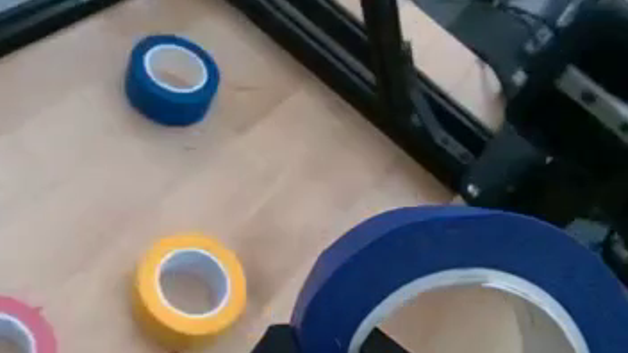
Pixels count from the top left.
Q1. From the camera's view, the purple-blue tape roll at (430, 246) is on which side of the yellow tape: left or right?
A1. right

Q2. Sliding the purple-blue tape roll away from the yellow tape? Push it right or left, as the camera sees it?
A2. right

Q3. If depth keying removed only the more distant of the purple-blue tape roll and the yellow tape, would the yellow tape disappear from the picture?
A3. yes

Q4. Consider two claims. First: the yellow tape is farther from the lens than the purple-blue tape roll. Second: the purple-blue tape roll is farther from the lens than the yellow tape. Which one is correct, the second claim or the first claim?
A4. the first claim

